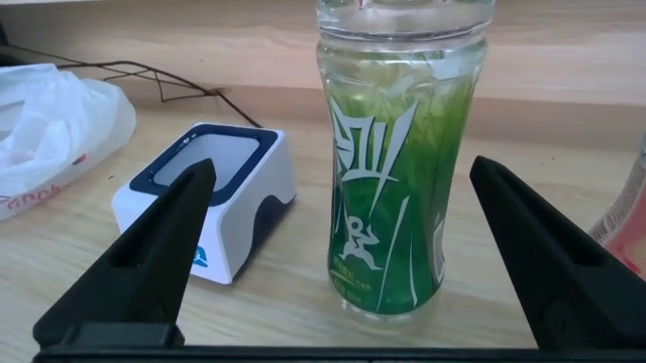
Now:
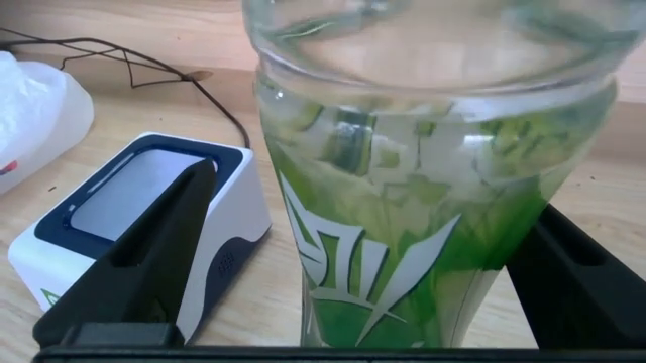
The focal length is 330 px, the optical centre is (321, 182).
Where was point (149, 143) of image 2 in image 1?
[203, 130]
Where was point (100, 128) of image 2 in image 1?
[141, 133]
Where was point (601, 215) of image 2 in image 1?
[555, 181]
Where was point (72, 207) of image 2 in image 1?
[152, 171]
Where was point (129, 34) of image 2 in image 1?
[158, 58]
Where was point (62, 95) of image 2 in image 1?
[116, 103]
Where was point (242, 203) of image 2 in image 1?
[277, 171]
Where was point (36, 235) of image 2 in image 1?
[132, 189]
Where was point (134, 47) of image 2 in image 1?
[164, 68]
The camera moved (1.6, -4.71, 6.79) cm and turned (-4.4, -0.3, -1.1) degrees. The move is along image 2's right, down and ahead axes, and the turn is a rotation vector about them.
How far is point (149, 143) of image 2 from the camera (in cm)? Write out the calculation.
Same point in image 1: (203, 130)
Lens distortion: small
With the camera's turn undone = (203, 130) rotated by (4.4, 0.3, 1.1) degrees = (204, 101)
Disparity in x = 204 - 149 = 55 px
Pixels from centre = 204 - 321 = -117 px
Depth = (focal length * move right - pixels from centre * move ahead) / disparity = (330 * 1.6 - (-117) * 6.79) / 55 = (528 - (-794.43)) / 55 = 1322.43 / 55 = 24.0 cm
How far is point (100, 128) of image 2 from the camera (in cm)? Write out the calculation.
Same point in image 1: (141, 133)
Lens distortion: small
With the camera's turn undone = (141, 133) rotated by (4.4, 0.3, 1.1) degrees = (142, 103)
Disparity in x = 142 - 100 = 42 px
Pixels from centre = 142 - 321 = -179 px
Depth = (focal length * move right - pixels from centre * move ahead) / disparity = (330 * 1.6 - (-179) * 6.79) / 42 = (528 - (-1215.41)) / 42 = 1743.41 / 42 = 41.5 cm
